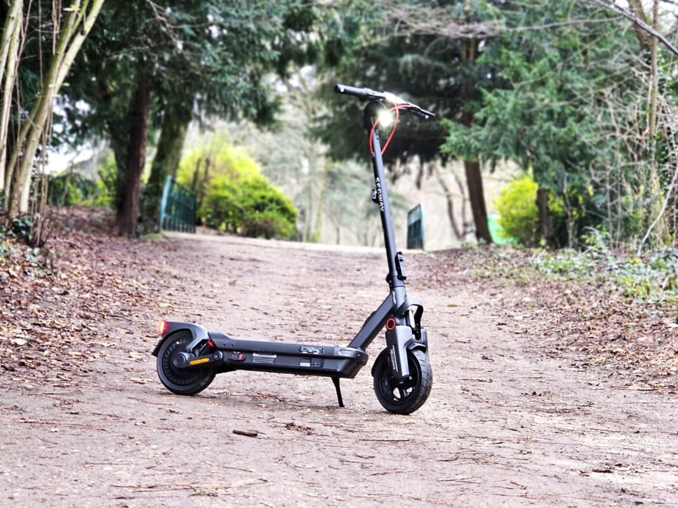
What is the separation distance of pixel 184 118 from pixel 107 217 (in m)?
2.66

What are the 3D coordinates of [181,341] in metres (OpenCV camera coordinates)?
(-0.98, 0.54, 5.49)

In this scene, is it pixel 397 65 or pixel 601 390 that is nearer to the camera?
pixel 601 390

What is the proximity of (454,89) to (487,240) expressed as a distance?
3.71 meters

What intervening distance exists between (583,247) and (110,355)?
1164cm

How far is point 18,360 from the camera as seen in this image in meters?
6.01

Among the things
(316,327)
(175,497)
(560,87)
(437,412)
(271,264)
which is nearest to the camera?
(175,497)

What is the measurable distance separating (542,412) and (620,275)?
6252mm

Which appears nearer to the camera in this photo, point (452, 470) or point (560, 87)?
point (452, 470)

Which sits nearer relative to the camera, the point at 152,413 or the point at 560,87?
the point at 152,413

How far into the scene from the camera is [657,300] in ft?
31.0

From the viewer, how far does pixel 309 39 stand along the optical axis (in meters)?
18.5

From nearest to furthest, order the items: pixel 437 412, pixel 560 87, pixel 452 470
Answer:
pixel 452 470
pixel 437 412
pixel 560 87

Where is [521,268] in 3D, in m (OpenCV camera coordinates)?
(2.80, 0.22, 13.61)

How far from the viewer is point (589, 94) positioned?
56.1ft

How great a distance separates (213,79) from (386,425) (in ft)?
35.8

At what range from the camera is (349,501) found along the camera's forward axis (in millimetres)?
3512

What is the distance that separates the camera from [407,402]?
5.07 meters

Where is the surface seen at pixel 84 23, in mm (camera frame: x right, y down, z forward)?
(-3222, -2921, 11199)

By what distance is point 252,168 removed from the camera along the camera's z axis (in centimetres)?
2482

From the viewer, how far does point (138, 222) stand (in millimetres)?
16613

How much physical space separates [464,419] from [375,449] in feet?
3.68

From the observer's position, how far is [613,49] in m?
17.6
